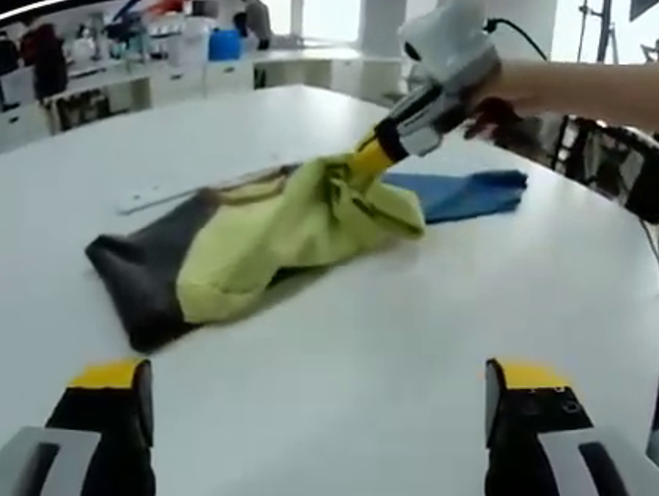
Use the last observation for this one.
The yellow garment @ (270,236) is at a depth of 30 cm.
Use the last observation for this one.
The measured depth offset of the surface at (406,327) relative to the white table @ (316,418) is 7 cm.
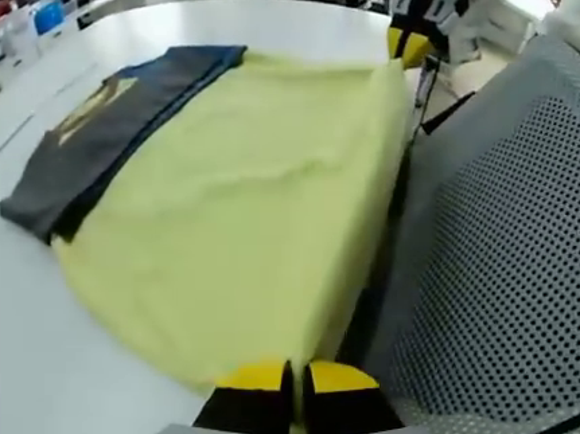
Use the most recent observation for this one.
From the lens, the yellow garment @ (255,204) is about 19 cm away.
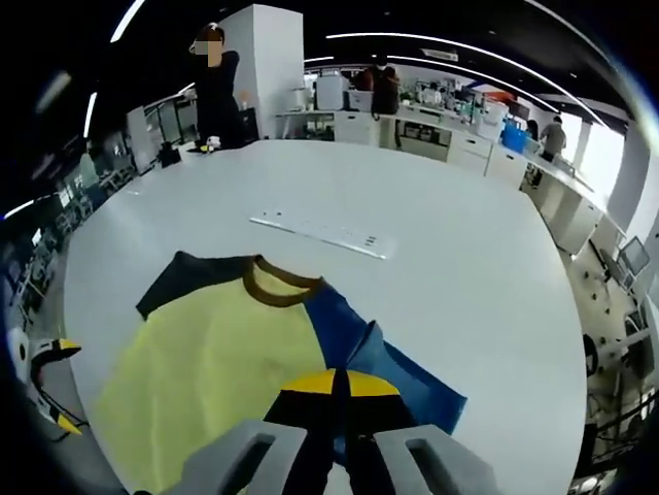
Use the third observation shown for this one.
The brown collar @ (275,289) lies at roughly 30 cm from the camera.
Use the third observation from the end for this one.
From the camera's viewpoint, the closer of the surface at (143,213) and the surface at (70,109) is the surface at (143,213).
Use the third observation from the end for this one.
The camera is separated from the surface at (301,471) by 16 cm.
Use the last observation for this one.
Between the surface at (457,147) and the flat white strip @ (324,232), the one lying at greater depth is the surface at (457,147).
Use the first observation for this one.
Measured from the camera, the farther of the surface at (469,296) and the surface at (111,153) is the surface at (111,153).
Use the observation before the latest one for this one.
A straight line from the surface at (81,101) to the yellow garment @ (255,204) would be 36 cm long.
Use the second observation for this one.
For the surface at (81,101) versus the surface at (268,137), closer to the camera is the surface at (268,137).
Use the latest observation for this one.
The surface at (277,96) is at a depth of 207 cm.
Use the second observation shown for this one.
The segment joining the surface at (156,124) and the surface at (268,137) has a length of 12 cm.
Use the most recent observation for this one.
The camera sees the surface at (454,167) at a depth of 65 cm.
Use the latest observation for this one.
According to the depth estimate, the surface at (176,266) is 33 cm from the camera.
